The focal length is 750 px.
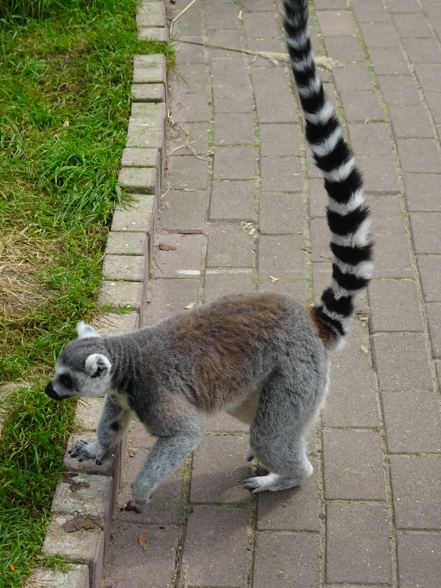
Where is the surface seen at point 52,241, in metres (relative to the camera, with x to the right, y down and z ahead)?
(-1.04, -0.32, 4.62)

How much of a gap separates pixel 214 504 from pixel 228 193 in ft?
8.18

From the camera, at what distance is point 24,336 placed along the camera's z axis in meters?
4.02

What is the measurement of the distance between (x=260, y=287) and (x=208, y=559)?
5.96ft

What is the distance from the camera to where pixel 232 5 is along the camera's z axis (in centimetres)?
726

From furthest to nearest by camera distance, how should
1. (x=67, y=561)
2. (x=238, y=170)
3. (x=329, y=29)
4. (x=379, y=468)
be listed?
(x=329, y=29) > (x=238, y=170) > (x=379, y=468) > (x=67, y=561)

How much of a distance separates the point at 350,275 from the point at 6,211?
2.50 metres

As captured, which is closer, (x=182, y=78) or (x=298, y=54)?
(x=298, y=54)

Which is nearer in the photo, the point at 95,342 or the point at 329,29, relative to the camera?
the point at 95,342

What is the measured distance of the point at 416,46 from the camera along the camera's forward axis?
6701mm

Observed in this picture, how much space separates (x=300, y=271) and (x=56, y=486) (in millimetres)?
2118

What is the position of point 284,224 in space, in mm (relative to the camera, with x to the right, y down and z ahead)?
(432, -466, 5048)

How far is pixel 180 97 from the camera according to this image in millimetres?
6186

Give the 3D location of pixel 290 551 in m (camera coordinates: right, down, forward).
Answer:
(0.31, 1.14, 3.27)

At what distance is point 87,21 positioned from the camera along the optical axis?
257 inches

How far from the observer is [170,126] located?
588 cm

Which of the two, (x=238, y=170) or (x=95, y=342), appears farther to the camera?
(x=238, y=170)

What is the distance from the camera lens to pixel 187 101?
6.15 metres

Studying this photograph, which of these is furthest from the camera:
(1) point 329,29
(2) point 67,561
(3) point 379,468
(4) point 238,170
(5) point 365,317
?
(1) point 329,29

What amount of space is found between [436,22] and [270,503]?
527cm

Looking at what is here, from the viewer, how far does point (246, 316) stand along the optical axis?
3323mm

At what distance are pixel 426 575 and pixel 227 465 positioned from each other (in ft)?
3.44

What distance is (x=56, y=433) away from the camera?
3462mm
